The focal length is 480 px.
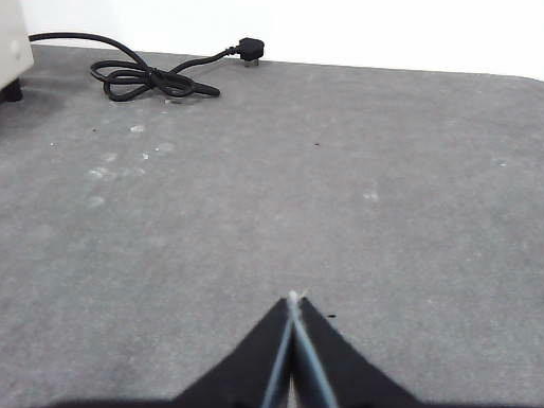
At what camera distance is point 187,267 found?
1.043 ft

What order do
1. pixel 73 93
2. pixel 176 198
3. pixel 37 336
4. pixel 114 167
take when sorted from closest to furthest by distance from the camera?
pixel 37 336 < pixel 176 198 < pixel 114 167 < pixel 73 93

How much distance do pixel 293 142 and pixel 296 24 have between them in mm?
283

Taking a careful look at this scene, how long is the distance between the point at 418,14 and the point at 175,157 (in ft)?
1.430

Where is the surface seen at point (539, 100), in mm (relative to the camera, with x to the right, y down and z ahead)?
(363, -141, 639)

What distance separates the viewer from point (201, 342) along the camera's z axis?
26.5 centimetres

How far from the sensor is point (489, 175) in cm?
44.9

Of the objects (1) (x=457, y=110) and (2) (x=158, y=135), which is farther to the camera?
(1) (x=457, y=110)

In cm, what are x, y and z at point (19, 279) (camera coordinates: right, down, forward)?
(-15.5, 4.6, 30.2)

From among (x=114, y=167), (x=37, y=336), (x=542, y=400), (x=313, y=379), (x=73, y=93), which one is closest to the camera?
(x=313, y=379)

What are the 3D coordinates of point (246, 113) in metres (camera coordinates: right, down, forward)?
(-0.029, -0.103, 0.548)

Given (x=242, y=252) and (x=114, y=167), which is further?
(x=114, y=167)

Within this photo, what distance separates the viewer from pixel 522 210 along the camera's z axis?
0.398 m

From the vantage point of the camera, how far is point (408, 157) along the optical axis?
0.475 m

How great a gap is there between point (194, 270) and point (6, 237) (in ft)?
0.434

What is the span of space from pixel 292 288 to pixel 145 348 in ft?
0.314

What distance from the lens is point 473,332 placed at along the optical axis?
279 millimetres

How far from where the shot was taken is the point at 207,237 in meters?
0.346

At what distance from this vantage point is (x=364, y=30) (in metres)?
0.693

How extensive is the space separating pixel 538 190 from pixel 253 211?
0.264 meters

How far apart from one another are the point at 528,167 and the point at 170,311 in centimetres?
37.7

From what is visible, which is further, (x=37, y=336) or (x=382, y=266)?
(x=382, y=266)

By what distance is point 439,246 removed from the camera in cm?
34.9
